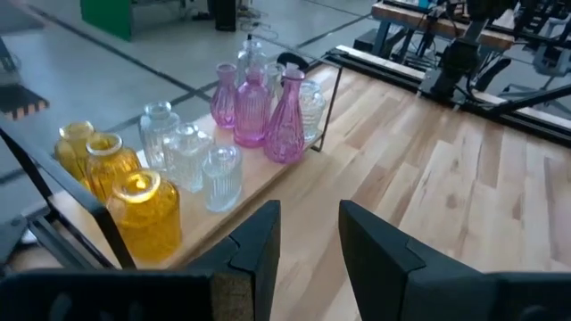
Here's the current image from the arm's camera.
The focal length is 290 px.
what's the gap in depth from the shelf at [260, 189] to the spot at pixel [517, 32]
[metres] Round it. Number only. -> 1.14
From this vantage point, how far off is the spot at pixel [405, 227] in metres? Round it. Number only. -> 0.47
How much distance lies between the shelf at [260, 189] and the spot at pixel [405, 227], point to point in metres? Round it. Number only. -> 0.24
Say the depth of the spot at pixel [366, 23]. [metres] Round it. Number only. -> 4.38
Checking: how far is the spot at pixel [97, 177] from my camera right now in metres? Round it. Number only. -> 0.30
